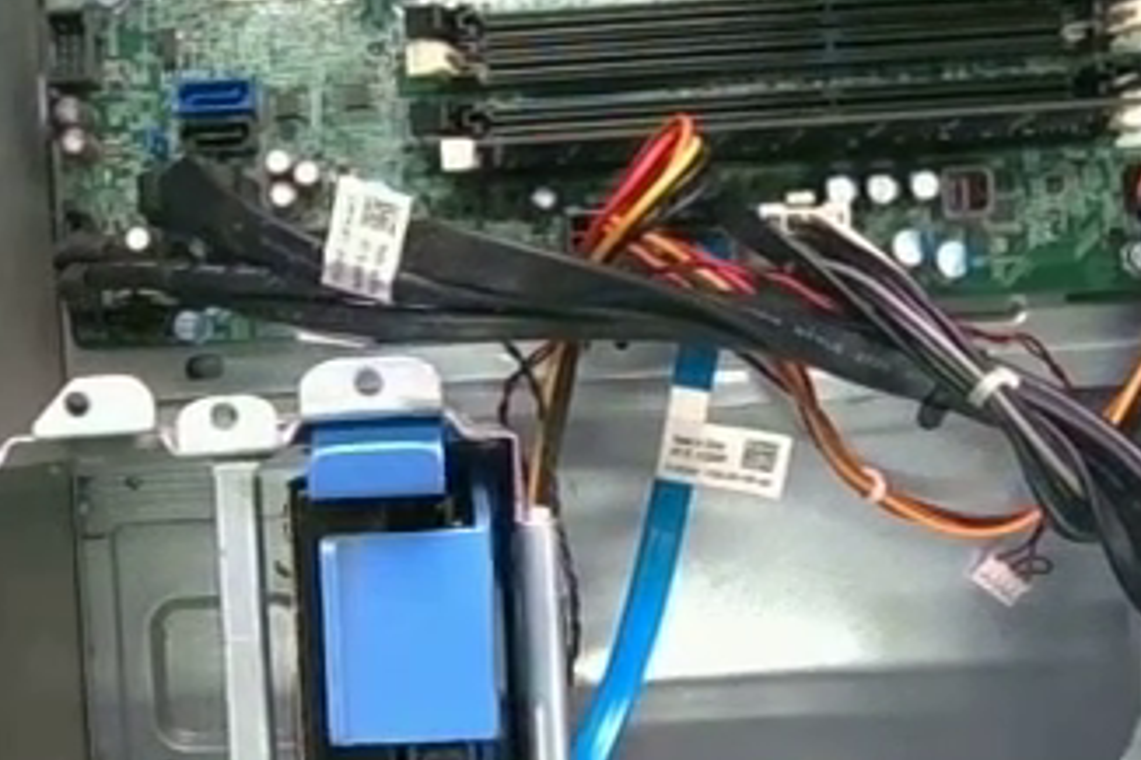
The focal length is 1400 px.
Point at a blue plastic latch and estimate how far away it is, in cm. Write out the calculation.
Pixel: (414, 611)
Edge pixels: (407, 533), (415, 743)
Span in the image = √((415 - 407)² + (743 - 533)²) = 210 px
Real span ≈ 2.6 cm
Distance = focal length · real span / span in the image = 1400 · 2.6 / 210 = 17.3 cm
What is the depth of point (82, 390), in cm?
17.1
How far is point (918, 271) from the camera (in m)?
0.30
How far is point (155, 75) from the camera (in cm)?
31.0
